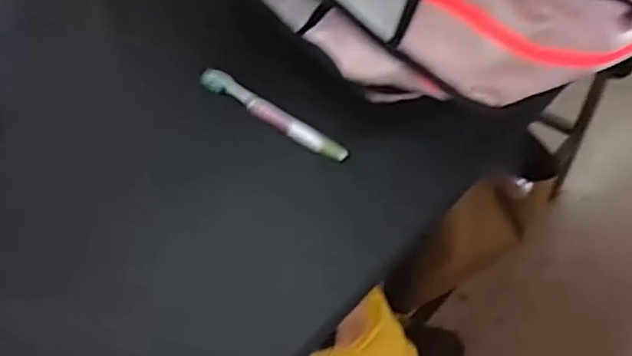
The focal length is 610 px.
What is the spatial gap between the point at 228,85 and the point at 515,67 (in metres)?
0.296

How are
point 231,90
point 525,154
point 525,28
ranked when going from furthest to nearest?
point 525,154, point 231,90, point 525,28

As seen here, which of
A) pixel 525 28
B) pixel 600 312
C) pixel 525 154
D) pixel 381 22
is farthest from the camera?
pixel 600 312

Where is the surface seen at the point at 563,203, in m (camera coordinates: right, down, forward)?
(0.671, 0.070, 1.644)

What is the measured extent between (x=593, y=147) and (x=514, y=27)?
1.701 meters

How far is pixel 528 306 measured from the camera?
1.309 metres

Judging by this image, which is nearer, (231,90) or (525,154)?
(231,90)

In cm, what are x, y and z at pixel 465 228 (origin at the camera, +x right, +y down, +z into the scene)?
(23.7, 8.0, 96.4)

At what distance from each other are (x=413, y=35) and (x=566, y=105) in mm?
1007

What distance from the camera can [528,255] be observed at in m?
1.429

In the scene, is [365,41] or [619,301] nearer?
[365,41]

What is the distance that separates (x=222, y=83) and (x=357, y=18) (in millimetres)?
161

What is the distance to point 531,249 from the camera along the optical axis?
1.437 meters

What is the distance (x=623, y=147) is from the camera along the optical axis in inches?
77.01

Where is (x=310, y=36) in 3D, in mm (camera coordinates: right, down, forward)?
(-6, -139, 595)

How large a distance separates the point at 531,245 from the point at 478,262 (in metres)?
0.528

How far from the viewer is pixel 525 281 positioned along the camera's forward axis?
136.3 centimetres

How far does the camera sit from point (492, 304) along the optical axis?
132.5 cm

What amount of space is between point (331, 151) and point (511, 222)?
488 mm

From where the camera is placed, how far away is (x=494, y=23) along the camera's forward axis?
0.464 m

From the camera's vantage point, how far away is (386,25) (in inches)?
21.03

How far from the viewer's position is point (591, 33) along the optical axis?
1.482ft
